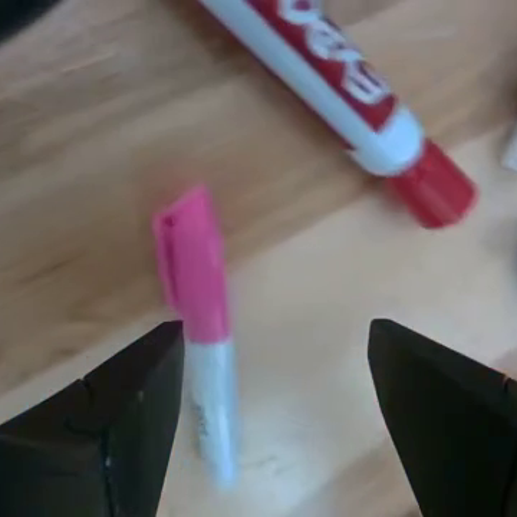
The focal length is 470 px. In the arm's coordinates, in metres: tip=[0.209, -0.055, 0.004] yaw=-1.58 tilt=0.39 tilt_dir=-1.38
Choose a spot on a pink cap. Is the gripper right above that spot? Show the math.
Pink cap: pixel (196, 316)
Going straight down, the gripper lands at: (231, 299)
Offset right in the picture: about -0.014 m
Offset up in the picture: about 0.002 m
Picture right, in the arm's axes = (cos(yaw), sin(yaw)) = (cos(-1.58), sin(-1.58)) = (-0.009, -1.000)
Picture up, in the arm's axes = (-sin(yaw), cos(yaw)) = (1.000, -0.009)
Move = offset right * picture right + offset up * picture up = -0.014 * (-0.009, -1.000) + 0.002 * (1.000, -0.009) = (0.002, 0.014) m
New position = tip + move = (0.209, -0.055) + (0.002, 0.014) = (0.211, -0.041) m
Length of the move = sqrt(0.002^2 + 0.014^2) = 0.014 m
Lined up (within 0.02 m)? 0.014 < 0.02, so yes
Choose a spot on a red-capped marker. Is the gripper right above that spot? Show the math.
Red-capped marker: pixel (351, 78)
Going straight down, the gripper lands at: (231, 299)
Offset right in the picture: about 0.017 m
Offset up in the picture: about 0.060 m
Picture right, in the arm's axes = (cos(yaw), sin(yaw)) = (cos(-1.58), sin(-1.58)) = (-0.009, -1.000)
Picture up, in the arm's axes = (-sin(yaw), cos(yaw)) = (1.000, -0.009)
Move = offset right * picture right + offset up * picture up = 0.017 * (-0.009, -1.000) + 0.060 * (1.000, -0.009) = (0.060, -0.018) m
New position = tip + move = (0.209, -0.055) + (0.060, -0.018) = (0.269, -0.073) m
Length of the move = sqrt(0.060^2 + (-0.018)^2) = 0.063 m
Lined up (within 0.02 m)? 0.063 >= 0.02, so no
